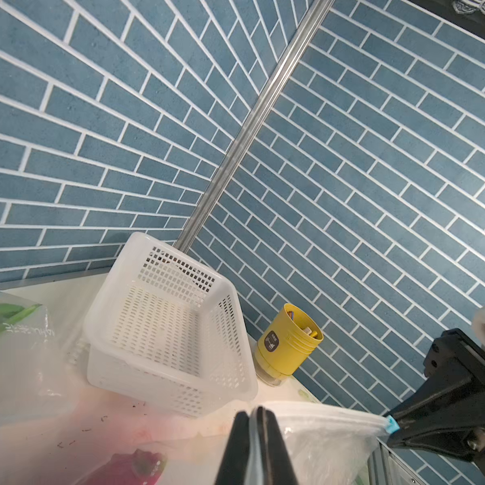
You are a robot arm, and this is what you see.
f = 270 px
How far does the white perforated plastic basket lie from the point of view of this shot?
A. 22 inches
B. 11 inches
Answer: A. 22 inches
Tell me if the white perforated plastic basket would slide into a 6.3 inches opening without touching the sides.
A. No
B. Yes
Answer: A. No
